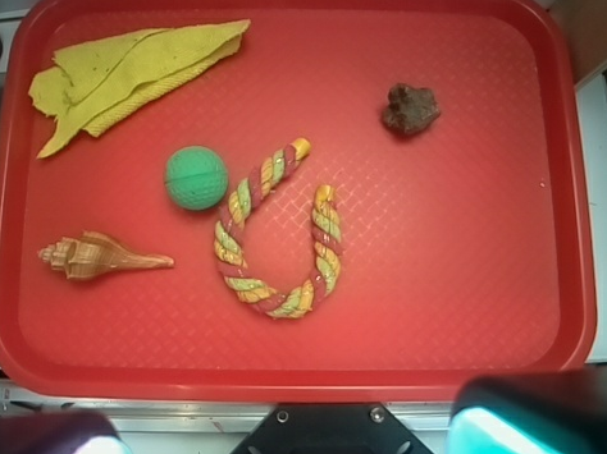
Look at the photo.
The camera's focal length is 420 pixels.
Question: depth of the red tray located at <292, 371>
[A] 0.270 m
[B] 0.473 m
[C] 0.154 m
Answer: [A]

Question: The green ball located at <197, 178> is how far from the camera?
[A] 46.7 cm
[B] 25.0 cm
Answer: [B]

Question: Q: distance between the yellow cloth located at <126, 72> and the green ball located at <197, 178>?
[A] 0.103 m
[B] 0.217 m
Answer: [A]

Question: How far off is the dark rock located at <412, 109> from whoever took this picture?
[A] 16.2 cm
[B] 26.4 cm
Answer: [B]

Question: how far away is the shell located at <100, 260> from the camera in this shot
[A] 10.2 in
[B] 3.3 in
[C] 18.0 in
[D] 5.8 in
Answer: [A]

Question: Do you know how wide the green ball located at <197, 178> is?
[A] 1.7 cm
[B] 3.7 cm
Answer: [B]

